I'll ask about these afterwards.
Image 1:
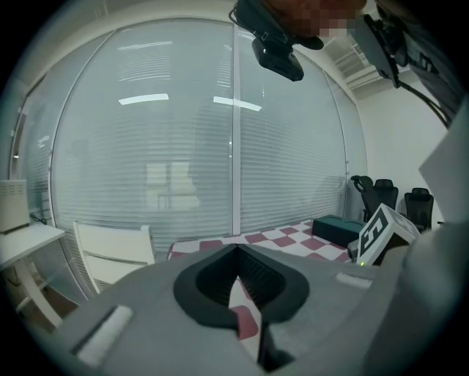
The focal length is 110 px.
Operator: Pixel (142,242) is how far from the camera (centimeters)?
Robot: 24.3 centimetres
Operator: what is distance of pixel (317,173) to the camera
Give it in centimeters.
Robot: 62.1 centimetres
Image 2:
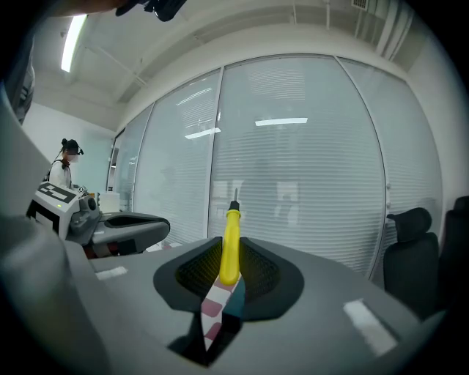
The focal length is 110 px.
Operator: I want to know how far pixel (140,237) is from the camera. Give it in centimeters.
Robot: 9.0 centimetres
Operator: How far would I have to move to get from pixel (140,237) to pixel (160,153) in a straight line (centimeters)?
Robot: 106.0 centimetres
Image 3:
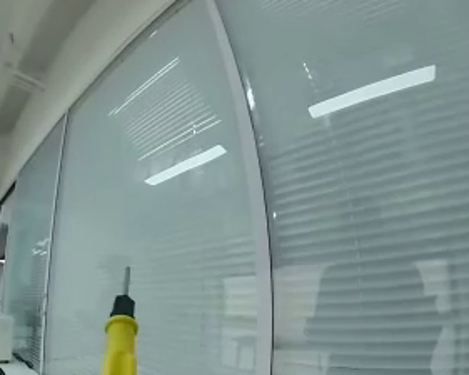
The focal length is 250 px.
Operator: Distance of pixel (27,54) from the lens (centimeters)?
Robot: 182.1 centimetres
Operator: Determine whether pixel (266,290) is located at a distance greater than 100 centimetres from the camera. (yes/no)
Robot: No
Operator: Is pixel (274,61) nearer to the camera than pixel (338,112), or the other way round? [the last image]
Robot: Pixel (338,112)
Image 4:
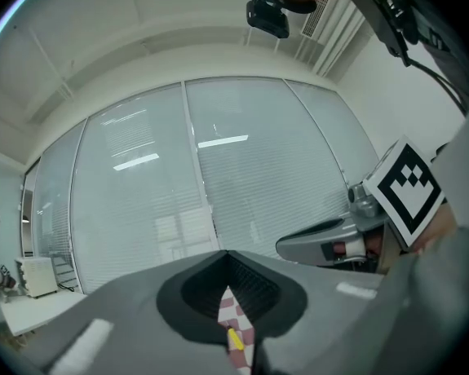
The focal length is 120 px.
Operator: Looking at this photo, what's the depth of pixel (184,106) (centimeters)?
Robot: 78.6 centimetres
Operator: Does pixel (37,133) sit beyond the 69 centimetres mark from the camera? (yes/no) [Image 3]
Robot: Yes
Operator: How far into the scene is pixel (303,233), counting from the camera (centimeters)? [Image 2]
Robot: 48.3 centimetres
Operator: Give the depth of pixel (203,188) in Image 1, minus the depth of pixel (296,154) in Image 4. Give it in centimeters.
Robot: -39.4 centimetres
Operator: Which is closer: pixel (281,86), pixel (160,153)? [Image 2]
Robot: Pixel (281,86)
